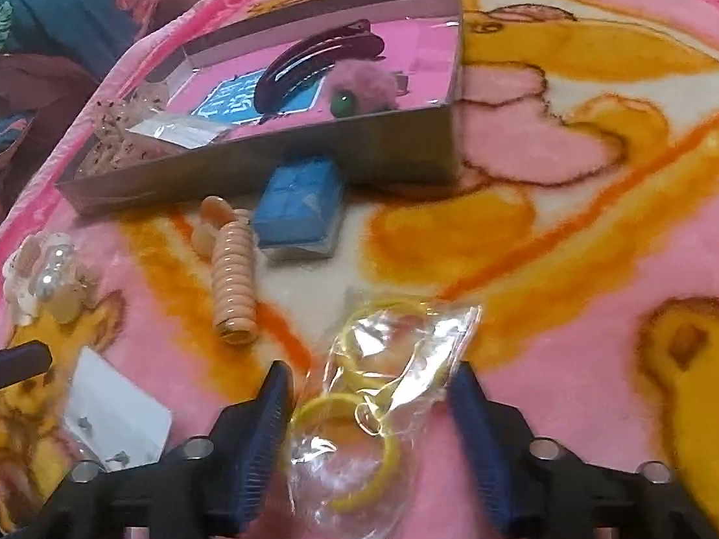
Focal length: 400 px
1. Looking at the blue box at <300, 205>, how wide is it?
[1] 0.035 m
[2] 0.021 m
[3] 0.058 m
[4] 0.098 m
1
2. Not the pixel distance, the real one: how far is the blanket at <664, 224> from the blue box at <300, 205>?
[1] 0.154 m
[2] 0.261 m
1
